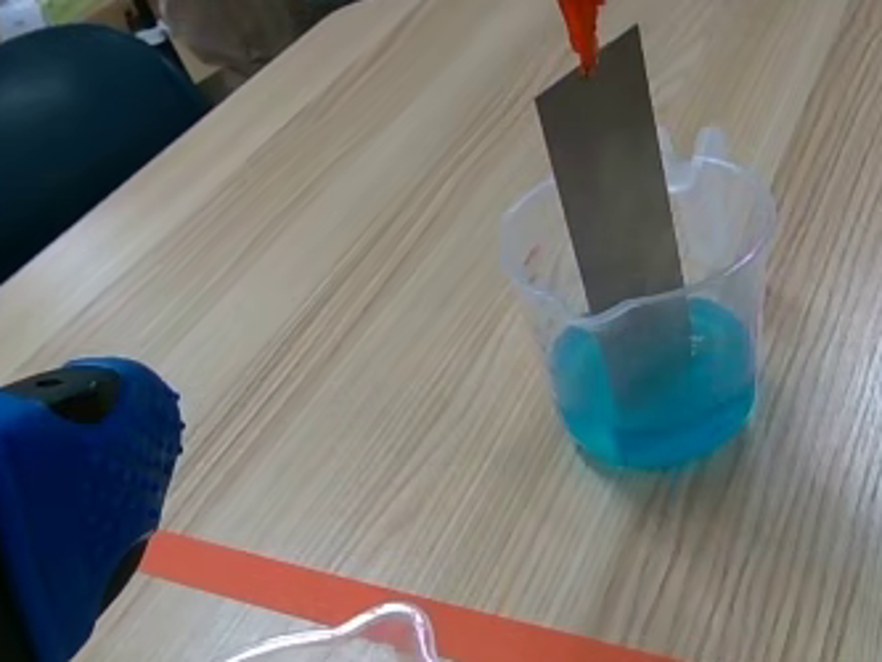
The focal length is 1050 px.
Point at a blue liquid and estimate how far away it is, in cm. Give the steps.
Position in the image: (679, 406)
Edges: (562, 412), (752, 366)
Span in pixels = sqrt((752 - 562)^2 + (412 - 366)^2) = 195 px
Actual span: about 6.9 cm
Depth = focal length * actual span / span in pixels = 1050 * 6.9 / 195 = 37.2 cm
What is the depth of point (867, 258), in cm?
45.0
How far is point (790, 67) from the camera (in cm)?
59.9
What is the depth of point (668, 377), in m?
0.35
